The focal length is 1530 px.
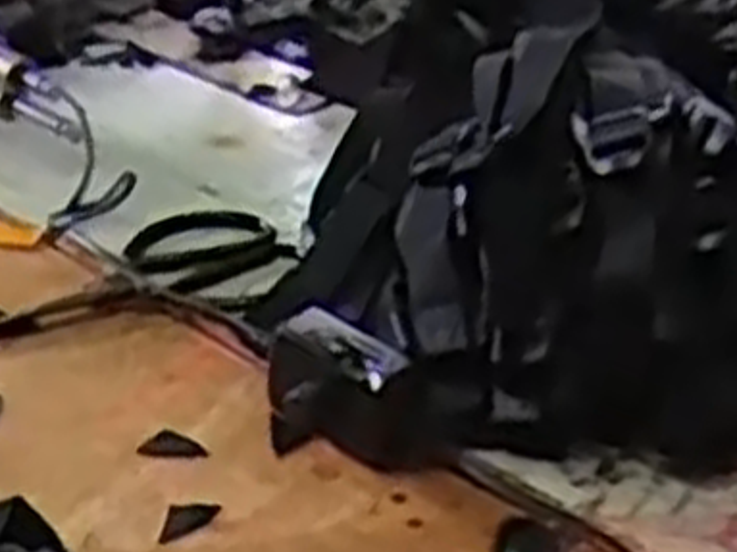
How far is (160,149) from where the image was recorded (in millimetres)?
904

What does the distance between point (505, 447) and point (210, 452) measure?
0.444 feet

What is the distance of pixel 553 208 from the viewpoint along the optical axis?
0.71 m

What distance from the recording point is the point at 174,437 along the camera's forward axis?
70.7 cm

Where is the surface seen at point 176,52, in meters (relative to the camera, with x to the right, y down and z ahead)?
(-0.127, -0.148, 1.010)

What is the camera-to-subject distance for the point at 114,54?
99.7 centimetres

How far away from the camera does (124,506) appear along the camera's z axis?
2.209ft

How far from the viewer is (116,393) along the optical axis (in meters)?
0.73

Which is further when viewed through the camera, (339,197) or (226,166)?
(226,166)

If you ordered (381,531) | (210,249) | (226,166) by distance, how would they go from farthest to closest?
(226,166) → (210,249) → (381,531)

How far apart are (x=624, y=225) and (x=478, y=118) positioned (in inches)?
4.46

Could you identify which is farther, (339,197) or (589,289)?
(339,197)

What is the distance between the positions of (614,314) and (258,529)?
180mm

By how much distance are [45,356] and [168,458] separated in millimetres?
97

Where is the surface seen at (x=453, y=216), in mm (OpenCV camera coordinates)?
(40, -28, 733)

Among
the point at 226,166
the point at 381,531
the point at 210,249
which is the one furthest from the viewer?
the point at 226,166

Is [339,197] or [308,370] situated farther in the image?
[339,197]

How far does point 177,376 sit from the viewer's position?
0.74 m

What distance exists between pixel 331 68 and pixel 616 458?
0.38m

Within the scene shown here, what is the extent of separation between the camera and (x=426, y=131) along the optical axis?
2.559 ft

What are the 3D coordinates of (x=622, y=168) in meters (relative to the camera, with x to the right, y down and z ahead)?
(0.112, -0.048, 0.680)

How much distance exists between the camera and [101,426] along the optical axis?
71.4 cm

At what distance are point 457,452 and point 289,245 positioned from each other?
0.572 feet
